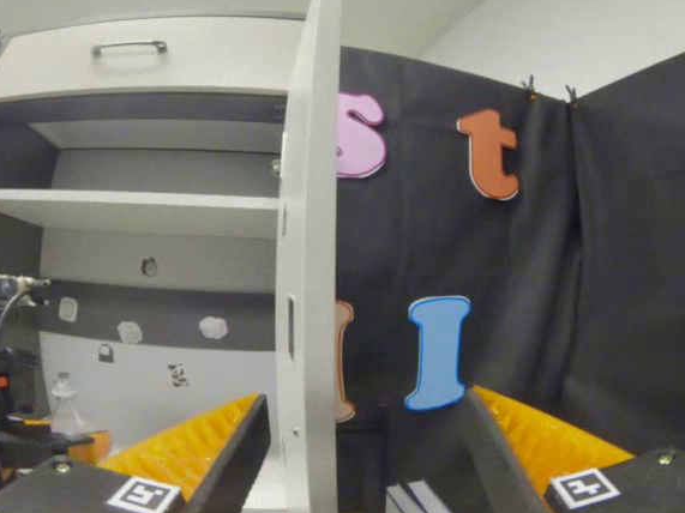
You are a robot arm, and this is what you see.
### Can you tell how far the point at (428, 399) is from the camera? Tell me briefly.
Roughly 83.1 cm.

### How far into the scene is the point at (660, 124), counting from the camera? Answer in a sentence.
The camera is 63.9 cm from the point at (660, 124).

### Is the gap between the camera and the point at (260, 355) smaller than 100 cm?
yes

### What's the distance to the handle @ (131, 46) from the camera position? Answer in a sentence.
It's roughly 40.4 cm from the lens.

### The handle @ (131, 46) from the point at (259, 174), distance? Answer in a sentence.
My estimate is 36.5 cm.

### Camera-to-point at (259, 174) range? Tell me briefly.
70.3 cm.

